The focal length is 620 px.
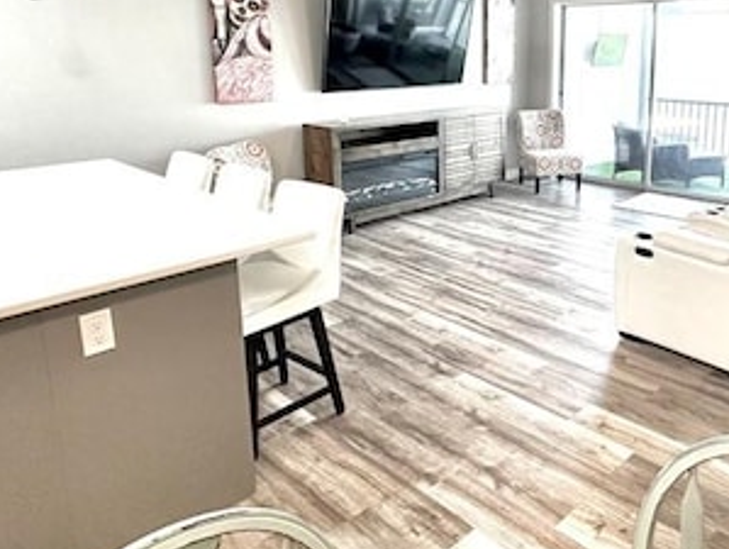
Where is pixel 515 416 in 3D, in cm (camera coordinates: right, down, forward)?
(65, 57, 264)

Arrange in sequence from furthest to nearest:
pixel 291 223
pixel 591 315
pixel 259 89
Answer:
1. pixel 259 89
2. pixel 591 315
3. pixel 291 223

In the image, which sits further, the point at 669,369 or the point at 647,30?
the point at 647,30

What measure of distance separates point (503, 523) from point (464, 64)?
5029 mm

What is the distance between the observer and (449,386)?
2.90 m

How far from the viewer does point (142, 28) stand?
445cm

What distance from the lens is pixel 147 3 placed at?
441 cm

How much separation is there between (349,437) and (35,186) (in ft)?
5.84

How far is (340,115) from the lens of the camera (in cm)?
556

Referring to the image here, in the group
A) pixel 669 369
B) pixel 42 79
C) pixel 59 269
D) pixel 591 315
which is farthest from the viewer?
pixel 42 79

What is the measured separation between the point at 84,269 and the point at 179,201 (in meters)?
0.74

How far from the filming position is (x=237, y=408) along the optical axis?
225 centimetres

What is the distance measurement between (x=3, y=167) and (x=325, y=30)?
2.39 metres

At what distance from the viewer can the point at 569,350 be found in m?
3.10

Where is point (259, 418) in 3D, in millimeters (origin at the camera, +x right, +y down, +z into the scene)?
(-368, 541, 2759)

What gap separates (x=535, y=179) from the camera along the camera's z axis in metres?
6.51

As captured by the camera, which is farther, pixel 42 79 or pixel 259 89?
pixel 259 89

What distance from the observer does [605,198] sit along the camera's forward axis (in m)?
5.98

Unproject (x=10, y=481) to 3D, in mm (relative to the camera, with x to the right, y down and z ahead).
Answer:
(-857, 497, 1939)

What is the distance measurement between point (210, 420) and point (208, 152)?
10.1 feet

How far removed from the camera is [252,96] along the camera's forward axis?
499 cm

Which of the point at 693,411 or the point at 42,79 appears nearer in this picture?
the point at 693,411

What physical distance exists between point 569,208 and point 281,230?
13.9 feet
